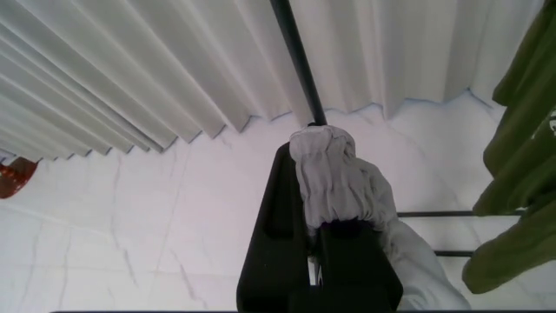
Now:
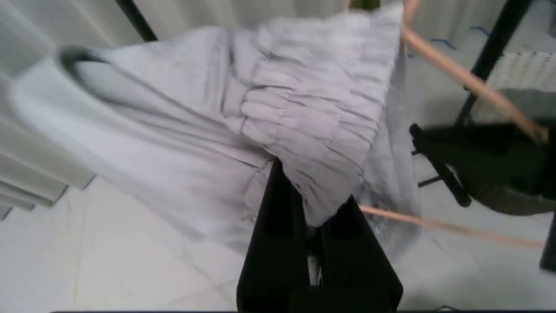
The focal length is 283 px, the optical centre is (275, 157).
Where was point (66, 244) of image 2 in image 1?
[167, 190]
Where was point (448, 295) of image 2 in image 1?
out of view
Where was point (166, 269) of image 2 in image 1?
[243, 242]
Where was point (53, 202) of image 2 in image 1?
[164, 149]
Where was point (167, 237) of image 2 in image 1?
[250, 213]
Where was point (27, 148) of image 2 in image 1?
[154, 100]
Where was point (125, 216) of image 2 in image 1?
[218, 180]
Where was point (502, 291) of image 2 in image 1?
out of view
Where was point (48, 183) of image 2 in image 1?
[163, 132]
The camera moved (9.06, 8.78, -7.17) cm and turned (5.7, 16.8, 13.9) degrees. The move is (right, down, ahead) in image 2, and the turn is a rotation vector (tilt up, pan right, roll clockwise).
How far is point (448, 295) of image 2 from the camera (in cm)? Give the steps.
In image 1: out of view, so can't triangulate
Depth by eye ≈ 95.8 cm
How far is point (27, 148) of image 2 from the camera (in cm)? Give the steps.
In image 1: (154, 100)
Lens distortion: small
Corrected for the turn = (154, 100) rotated by (-5.7, -16.8, -13.9) degrees = (31, 168)
Disparity in y = 168 − 148 = 20 px
Pixels from centre = 168 − 157 = 11 px
Depth = (focal length × move down − pixels from centre × move ahead) / disparity = (283 × 8.78 − 11 × (-7.17)) / 20 = (2484.74 − (-78.87)) / 20 = 2563.61 / 20 = 128.2 cm
